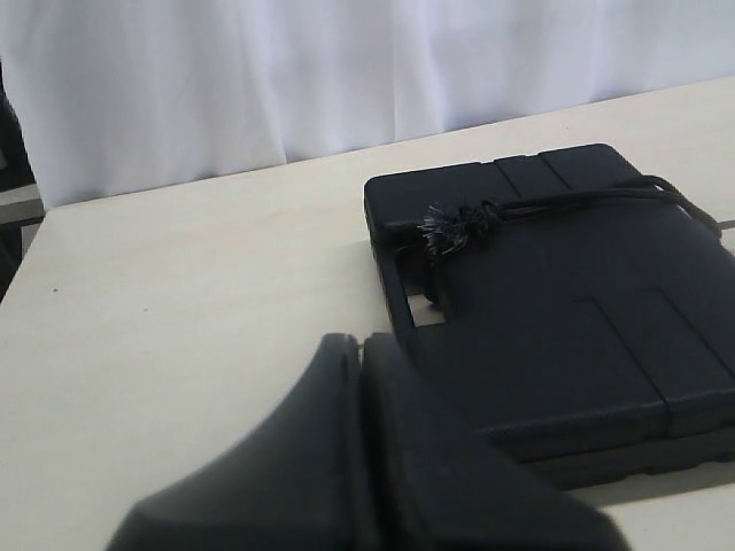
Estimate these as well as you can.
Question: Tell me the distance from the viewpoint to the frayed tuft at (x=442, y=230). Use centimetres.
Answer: approx. 37.6 centimetres

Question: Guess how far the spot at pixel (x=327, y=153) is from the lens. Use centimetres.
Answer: approx. 68.3 centimetres

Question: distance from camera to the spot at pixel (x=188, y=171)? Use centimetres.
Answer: approx. 64.6 centimetres

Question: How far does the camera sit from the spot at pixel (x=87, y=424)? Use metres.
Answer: approx. 0.367 metres

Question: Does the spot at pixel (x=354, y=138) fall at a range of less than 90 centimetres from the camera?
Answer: yes

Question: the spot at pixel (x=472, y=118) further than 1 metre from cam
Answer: no

